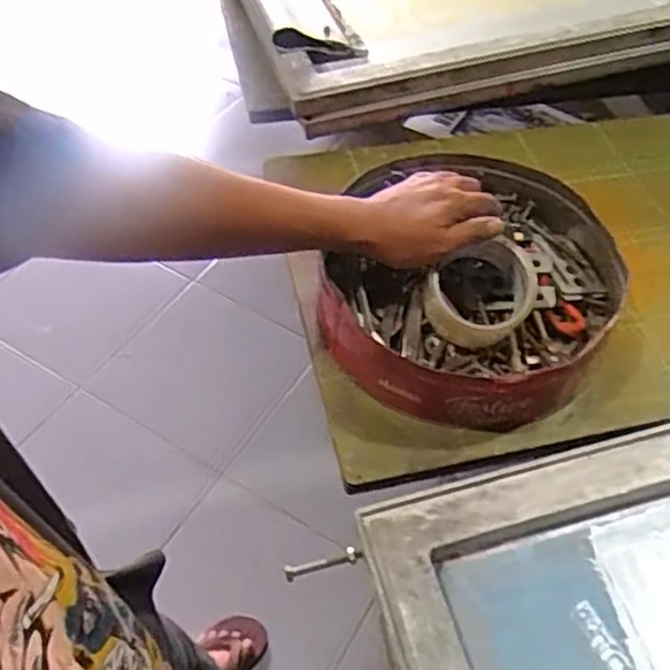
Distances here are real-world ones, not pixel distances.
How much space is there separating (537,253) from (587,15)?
37.8cm

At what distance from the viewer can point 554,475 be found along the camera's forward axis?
53.6cm

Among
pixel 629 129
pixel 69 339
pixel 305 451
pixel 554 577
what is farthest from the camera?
pixel 69 339

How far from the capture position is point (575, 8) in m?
0.848

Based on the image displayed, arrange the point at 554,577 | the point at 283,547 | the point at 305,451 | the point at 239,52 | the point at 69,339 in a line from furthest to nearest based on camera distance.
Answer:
1. the point at 69,339
2. the point at 305,451
3. the point at 283,547
4. the point at 239,52
5. the point at 554,577

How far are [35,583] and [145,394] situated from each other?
1.527 m

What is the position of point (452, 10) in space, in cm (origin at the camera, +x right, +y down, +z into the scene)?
(16.7, -46.1, 100.6)

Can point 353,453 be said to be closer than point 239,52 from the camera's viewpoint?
Yes

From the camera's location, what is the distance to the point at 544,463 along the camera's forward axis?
1.799 ft

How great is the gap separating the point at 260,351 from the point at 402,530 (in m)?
1.329

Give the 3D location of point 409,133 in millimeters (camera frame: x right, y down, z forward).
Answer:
(86, -233, 829)

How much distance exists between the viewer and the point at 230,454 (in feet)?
5.743

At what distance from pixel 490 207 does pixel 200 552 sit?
106.3 cm

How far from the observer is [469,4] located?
39.40 inches

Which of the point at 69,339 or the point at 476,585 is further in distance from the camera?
the point at 69,339

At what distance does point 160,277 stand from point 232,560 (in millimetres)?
772

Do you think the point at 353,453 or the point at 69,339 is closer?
the point at 353,453

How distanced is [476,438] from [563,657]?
0.169 meters

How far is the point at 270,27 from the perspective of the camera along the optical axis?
2.755 feet

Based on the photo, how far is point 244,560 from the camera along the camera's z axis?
1.424 meters

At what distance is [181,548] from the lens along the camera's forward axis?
144.6 cm

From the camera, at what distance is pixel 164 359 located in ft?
6.072

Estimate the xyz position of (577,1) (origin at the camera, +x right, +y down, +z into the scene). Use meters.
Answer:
(0.301, -0.413, 0.872)
